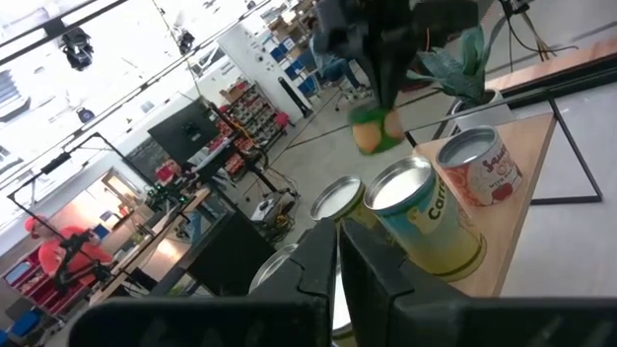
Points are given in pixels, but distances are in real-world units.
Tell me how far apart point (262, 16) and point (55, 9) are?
2.593 metres

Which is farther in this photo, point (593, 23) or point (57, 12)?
point (57, 12)

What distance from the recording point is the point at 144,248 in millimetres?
2460

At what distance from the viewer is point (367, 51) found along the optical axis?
0.353 metres

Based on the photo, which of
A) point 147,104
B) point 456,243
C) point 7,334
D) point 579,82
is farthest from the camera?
point 147,104

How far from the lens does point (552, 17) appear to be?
2.377 metres

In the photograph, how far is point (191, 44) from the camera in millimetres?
4166

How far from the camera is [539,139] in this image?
0.345m

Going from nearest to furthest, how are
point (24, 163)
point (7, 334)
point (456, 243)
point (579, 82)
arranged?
point (456, 243) → point (579, 82) → point (7, 334) → point (24, 163)

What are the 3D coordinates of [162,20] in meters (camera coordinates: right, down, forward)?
(-1.796, -1.881, 3.896)

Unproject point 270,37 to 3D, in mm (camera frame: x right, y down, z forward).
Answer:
(-579, -2067, 4868)

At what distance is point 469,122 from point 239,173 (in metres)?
3.826

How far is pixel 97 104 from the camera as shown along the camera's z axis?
11.731ft

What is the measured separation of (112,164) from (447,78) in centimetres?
392.5

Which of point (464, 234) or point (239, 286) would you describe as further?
point (239, 286)

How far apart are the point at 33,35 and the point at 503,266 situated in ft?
13.119

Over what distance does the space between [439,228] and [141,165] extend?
3776 millimetres

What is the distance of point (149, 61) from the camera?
3.858m

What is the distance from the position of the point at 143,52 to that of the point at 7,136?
1.619 meters

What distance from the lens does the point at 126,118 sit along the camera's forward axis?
3.756 metres

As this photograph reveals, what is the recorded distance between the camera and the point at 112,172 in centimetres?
357.7

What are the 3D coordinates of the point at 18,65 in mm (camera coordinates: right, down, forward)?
(-2832, -1053, 3092)

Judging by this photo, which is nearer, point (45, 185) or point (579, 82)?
point (579, 82)
